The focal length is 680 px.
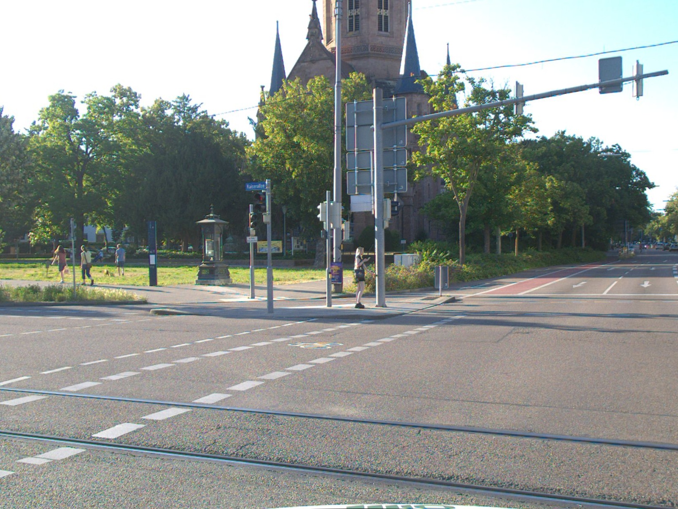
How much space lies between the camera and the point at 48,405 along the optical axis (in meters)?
7.21

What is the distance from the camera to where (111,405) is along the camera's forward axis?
727cm

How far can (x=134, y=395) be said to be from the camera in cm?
770

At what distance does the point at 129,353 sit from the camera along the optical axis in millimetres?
10833

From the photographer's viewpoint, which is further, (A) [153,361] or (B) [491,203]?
(B) [491,203]

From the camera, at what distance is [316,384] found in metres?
8.06

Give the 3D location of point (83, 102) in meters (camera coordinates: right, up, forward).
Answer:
(-26.95, 15.28, 73.19)

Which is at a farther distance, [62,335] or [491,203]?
[491,203]

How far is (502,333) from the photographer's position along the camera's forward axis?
520 inches

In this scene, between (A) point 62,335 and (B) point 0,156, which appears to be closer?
(A) point 62,335

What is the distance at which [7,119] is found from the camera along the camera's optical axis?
90.0 feet

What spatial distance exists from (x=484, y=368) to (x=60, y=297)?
1907 cm

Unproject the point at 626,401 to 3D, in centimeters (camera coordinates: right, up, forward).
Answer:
(298, -145, 699)

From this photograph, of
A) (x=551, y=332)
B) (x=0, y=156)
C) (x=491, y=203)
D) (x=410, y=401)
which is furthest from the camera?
(x=491, y=203)

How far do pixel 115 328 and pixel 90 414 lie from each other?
892 cm

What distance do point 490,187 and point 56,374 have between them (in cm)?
4227

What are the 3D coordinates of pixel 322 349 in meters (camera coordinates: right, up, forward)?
(-0.27, -1.48, 11.21)

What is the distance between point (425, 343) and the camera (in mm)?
11832

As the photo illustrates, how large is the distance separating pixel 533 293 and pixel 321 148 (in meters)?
27.7

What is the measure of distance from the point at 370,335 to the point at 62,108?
214 ft

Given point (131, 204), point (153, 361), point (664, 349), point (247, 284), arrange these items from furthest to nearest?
1. point (131, 204)
2. point (247, 284)
3. point (664, 349)
4. point (153, 361)

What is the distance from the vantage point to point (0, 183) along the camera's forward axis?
2632cm

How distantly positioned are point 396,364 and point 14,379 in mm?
4955
